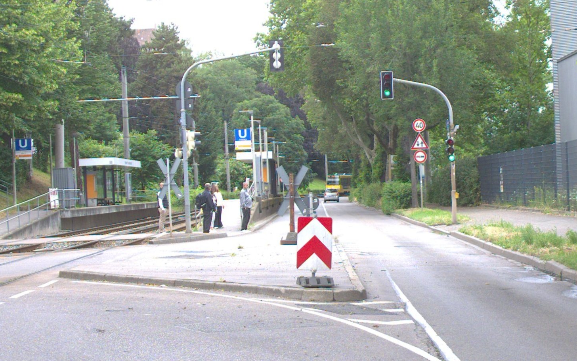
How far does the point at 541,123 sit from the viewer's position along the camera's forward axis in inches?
3105

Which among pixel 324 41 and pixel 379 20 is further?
pixel 324 41

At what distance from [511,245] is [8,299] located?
15.6 meters

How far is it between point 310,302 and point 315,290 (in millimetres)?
205

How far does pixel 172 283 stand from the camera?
21081 mm

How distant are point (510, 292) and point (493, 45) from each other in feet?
164

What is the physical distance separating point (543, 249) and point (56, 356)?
57.9 feet

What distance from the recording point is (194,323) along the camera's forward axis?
15.4 m

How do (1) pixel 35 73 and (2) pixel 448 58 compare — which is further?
(2) pixel 448 58

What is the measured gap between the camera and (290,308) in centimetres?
1716

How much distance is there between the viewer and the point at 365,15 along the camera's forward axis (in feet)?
218

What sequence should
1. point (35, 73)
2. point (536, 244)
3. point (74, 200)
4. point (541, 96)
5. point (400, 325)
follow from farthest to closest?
point (541, 96) > point (74, 200) > point (35, 73) > point (536, 244) > point (400, 325)

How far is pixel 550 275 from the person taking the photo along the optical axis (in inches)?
939

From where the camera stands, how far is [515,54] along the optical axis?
249ft

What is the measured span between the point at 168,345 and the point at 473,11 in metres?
58.9

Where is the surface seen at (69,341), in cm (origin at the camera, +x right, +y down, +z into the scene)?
(-221, 161, 1374)

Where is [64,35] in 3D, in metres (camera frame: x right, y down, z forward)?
(-9.46, -6.10, 57.66)

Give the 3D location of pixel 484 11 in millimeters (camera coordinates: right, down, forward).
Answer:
(10157, -8694, 70207)

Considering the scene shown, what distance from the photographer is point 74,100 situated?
214ft

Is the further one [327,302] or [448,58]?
[448,58]

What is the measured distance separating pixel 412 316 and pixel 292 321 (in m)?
1.76

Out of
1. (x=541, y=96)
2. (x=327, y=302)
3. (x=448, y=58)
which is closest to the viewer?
(x=327, y=302)

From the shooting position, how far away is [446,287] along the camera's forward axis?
69.3 feet
